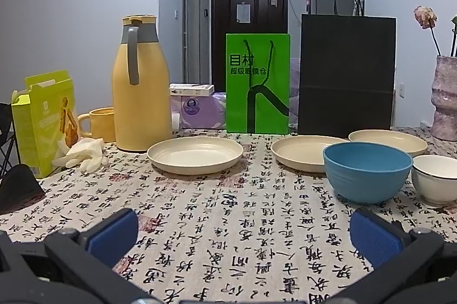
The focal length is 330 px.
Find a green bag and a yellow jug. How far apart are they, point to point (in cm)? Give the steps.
Green bag: pixel (258, 63), depth ≈ 88.8 cm
Yellow jug: pixel (141, 79), depth ≈ 71.6 cm
Gap across the image ≈ 27.5 cm
Depth gap = 88.8 - 71.6 = 17.2 cm
Total distance = sqrt(gap across the image^2 + depth gap^2) = sqrt(27.5^2 + 17.2^2) = 32.4 cm
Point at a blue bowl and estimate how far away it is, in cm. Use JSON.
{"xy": [369, 174], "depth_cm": 45.0}
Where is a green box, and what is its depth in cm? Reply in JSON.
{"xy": [42, 109], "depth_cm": 57.9}
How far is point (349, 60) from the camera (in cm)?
83.9
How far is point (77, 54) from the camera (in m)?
3.15
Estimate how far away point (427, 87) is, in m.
1.74
